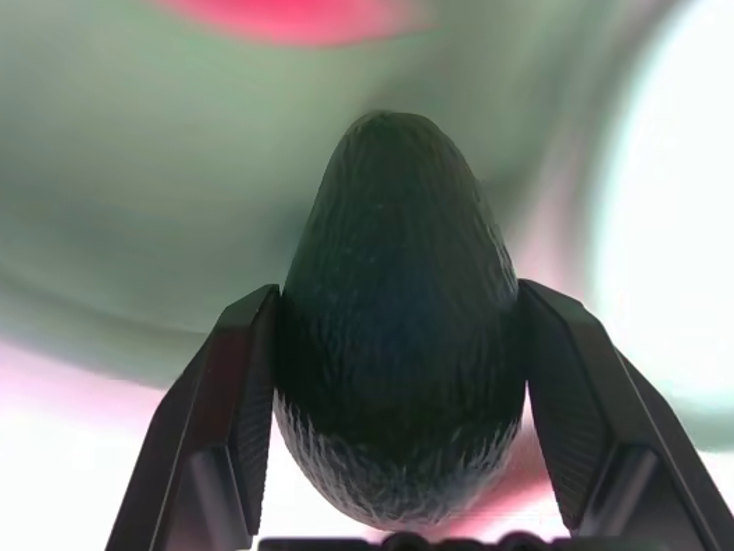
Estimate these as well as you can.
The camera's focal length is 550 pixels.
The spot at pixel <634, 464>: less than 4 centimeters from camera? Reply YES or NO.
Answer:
NO
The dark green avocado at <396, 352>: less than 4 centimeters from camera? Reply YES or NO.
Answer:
NO
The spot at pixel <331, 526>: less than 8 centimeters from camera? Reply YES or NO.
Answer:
NO
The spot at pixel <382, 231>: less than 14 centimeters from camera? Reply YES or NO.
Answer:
YES
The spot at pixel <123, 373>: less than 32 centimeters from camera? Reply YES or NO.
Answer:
YES
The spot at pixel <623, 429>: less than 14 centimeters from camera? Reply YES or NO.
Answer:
YES
